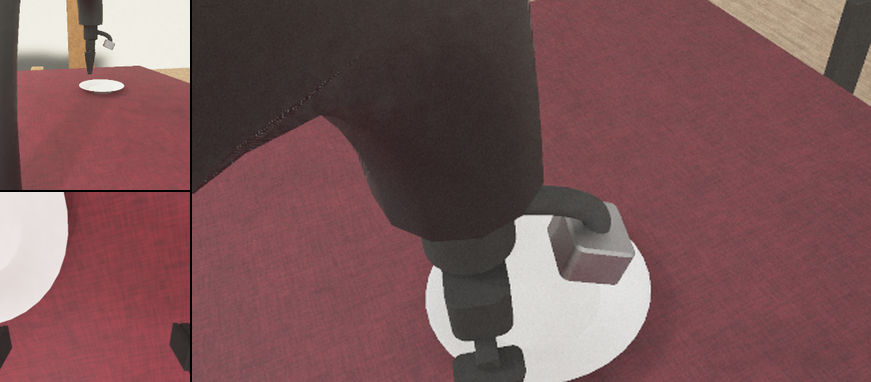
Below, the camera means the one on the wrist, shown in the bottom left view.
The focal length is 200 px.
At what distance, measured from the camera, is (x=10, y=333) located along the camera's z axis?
0.20 m

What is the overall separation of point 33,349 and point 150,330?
12.6 centimetres

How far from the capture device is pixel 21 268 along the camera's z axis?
0.554ft

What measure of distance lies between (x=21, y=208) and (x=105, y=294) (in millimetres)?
102

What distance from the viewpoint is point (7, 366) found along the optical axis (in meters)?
0.22

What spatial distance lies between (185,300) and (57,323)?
0.13 m

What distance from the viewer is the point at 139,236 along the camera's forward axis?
6.62 inches

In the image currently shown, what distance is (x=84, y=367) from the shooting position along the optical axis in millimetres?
224

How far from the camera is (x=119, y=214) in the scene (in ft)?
0.53

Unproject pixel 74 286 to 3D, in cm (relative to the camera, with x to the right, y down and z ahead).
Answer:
(-2.0, -0.1, 18.6)

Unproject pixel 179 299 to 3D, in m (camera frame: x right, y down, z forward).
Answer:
(0.082, 0.012, 0.192)

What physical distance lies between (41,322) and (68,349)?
0.04 metres

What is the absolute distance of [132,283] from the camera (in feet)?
0.61

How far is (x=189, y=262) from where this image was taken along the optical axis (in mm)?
178

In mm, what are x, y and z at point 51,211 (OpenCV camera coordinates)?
(-32, -55, 145)

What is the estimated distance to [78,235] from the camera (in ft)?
0.55
